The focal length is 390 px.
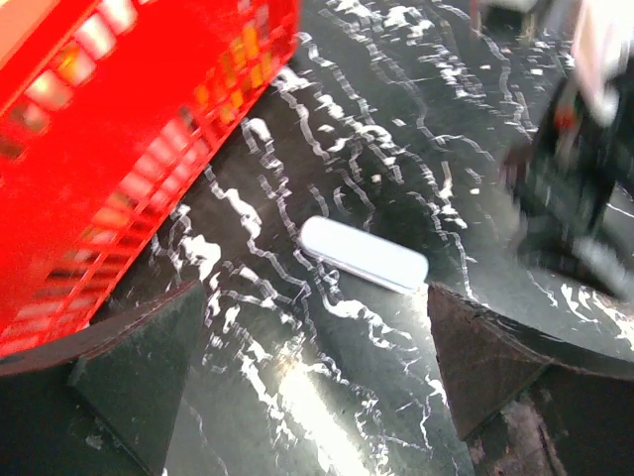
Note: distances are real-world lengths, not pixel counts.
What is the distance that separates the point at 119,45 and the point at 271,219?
197mm

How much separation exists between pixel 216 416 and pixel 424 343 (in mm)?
190

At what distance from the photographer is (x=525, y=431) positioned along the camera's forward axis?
79 mm

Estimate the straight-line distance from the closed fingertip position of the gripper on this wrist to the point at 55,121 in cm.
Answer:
14.2

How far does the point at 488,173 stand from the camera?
0.355 metres

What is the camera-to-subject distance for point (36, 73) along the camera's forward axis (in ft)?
0.472

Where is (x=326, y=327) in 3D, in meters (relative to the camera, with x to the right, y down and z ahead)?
(0.007, 0.075, 0.339)

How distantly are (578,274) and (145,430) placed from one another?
0.213 metres

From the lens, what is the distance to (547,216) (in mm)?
166

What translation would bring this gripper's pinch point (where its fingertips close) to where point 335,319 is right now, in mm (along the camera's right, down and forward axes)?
(17, 49, 190)

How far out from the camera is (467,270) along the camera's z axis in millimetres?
342

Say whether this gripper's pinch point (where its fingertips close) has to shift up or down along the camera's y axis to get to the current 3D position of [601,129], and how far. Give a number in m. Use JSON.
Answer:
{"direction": "up", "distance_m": 0.062}

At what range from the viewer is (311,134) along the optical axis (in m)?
0.368

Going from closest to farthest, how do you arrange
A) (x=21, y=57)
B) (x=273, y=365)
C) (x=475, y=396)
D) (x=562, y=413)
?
(x=562, y=413) < (x=475, y=396) < (x=21, y=57) < (x=273, y=365)

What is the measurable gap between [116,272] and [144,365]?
0.261 meters

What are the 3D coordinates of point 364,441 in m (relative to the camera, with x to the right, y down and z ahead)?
(0.038, 0.168, 0.323)

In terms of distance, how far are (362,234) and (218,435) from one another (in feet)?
0.690

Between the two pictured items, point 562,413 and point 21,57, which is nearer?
point 562,413

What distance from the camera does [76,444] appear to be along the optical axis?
73 mm

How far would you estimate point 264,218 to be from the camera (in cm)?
35.7

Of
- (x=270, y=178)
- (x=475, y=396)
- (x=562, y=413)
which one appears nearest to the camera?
(x=562, y=413)

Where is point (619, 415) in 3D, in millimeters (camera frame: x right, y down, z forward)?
(43, 25, 55)

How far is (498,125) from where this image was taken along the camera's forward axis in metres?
0.362

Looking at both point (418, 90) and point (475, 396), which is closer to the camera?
point (475, 396)

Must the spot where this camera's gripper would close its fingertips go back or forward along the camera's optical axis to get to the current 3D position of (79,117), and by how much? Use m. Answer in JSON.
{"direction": "forward", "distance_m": 0.038}

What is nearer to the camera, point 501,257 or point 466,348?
point 466,348

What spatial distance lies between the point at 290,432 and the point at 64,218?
9.39 inches
